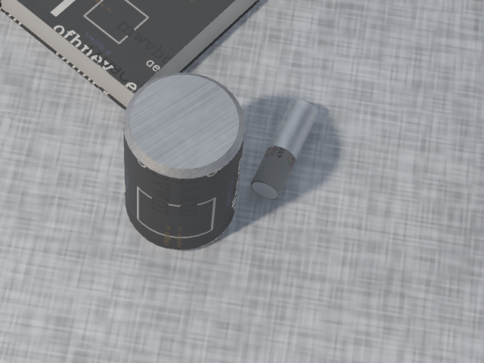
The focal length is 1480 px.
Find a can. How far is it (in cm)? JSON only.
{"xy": [182, 159], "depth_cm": 88.0}
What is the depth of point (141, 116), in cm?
89.2
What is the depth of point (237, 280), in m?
0.966
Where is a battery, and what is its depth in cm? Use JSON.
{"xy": [283, 149], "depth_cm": 99.0}
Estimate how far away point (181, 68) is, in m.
1.036
